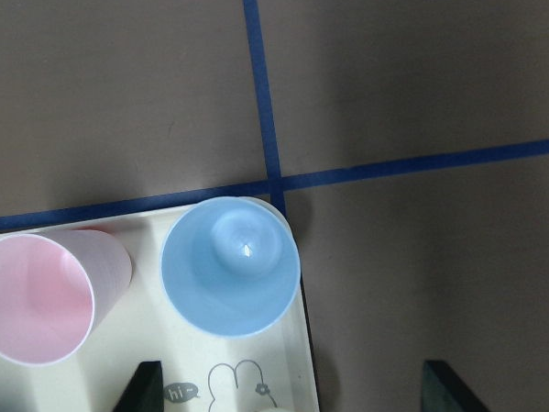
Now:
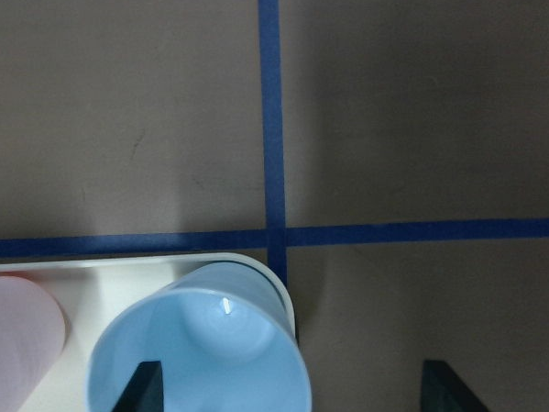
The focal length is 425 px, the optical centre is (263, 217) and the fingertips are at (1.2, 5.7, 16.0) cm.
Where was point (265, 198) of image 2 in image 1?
[264, 157]
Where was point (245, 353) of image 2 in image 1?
[262, 269]
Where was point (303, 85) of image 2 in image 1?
[283, 73]
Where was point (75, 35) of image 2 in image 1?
[120, 55]
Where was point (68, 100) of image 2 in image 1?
[119, 102]
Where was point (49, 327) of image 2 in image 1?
[121, 262]
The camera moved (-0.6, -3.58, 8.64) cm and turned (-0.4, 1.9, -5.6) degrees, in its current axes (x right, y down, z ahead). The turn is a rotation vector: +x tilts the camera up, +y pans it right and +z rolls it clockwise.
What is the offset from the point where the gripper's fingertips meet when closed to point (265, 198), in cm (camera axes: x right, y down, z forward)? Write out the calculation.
Same point in image 1: (264, 157)
Lens distortion: small
Without the rotation = (264, 157) rotated by (0.4, -1.9, 5.6) degrees = (256, 154)
Parallax in y = 154 - 198 = -44 px
Pixels from centre = 154 - 217 = -63 px
Depth = (focal length × move down - pixels from centre × move ahead) / parallax = (425 × (-3.58) - (-63) × 8.64) / (-44) = (-1521.5 - (-544.32)) / (-44) = -977.18 / (-44) = 22.2 cm
Right of the camera = (x - centre x) × depth / focal length = (265 - 263) × 22.2 / 425 = 0.1 cm
Down from the camera = (y - centre y) × depth / focal length = (198 - 217) × 22.2 / 425 = -1.0 cm
From the fingertips = (right, down, depth) - fingertips = (0.1, -1.0, 22.2) - (1.2, 5.7, 16.0) = (-1.1, -6.7, 6.2) cm
Is that point where the fingertips would close? no
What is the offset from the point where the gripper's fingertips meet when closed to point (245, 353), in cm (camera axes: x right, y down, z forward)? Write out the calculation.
Same point in image 1: (262, 269)
Lens distortion: small
Without the rotation = (262, 269) rotated by (0.4, -1.9, 5.6) degrees = (243, 265)
Parallax in y = 265 - 353 = -88 px
Pixels from centre = 265 - 217 = 48 px
Depth = (focal length × move down - pixels from centre × move ahead) / parallax = (425 × (-3.58) - 48 × 8.64) / (-88) = (-1521.5 - 414.72) / (-88) = -1936.22 / (-88) = 22.0 cm
Right of the camera = (x - centre x) × depth / focal length = (245 - 263) × 22.0 / 425 = -0.9 cm
Down from the camera = (y - centre y) × depth / focal length = (353 - 217) × 22.0 / 425 = 7.0 cm
From the fingertips = (right, down, depth) - fingertips = (-0.9, 7.0, 22.0) - (1.2, 5.7, 16.0) = (-2.1, 1.3, 6.0) cm
Is that point where the fingertips would close? no
